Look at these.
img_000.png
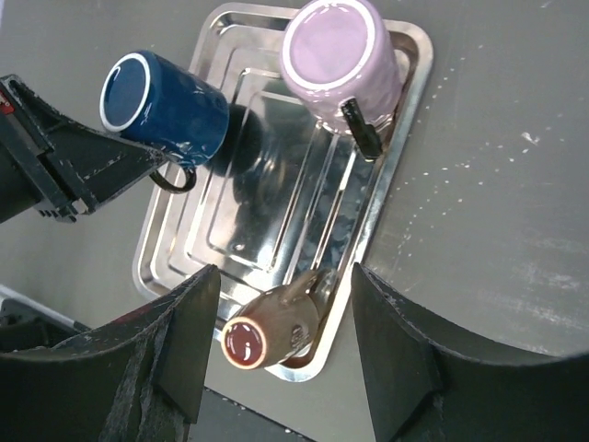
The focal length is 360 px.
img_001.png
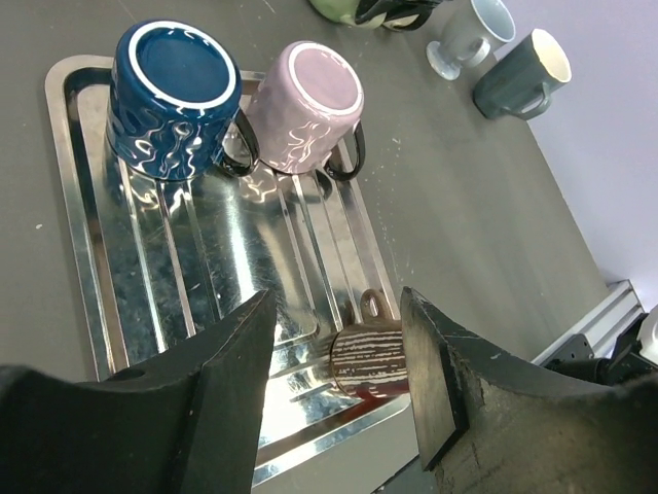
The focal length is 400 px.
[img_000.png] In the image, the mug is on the left.
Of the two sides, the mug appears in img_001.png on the left.
